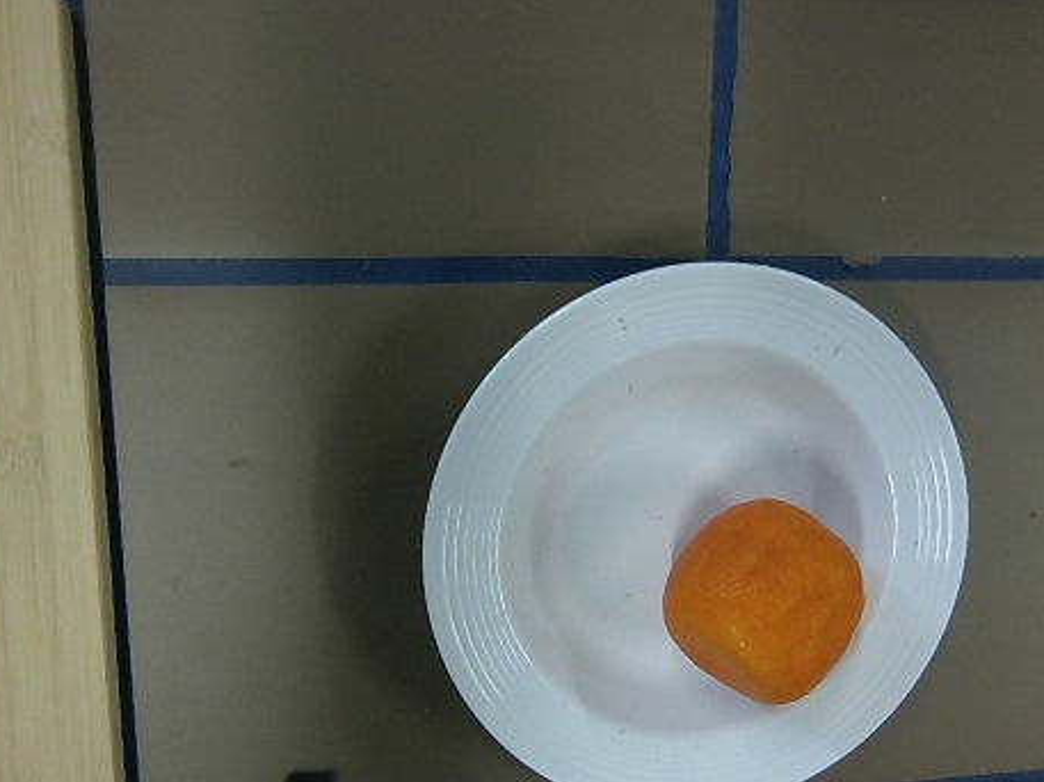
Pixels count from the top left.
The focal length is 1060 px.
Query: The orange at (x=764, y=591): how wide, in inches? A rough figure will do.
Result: 3
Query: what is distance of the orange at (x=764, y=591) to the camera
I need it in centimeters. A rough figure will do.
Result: 40
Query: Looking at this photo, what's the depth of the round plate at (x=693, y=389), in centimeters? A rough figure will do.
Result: 43
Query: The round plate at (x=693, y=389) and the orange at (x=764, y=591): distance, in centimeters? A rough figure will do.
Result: 9
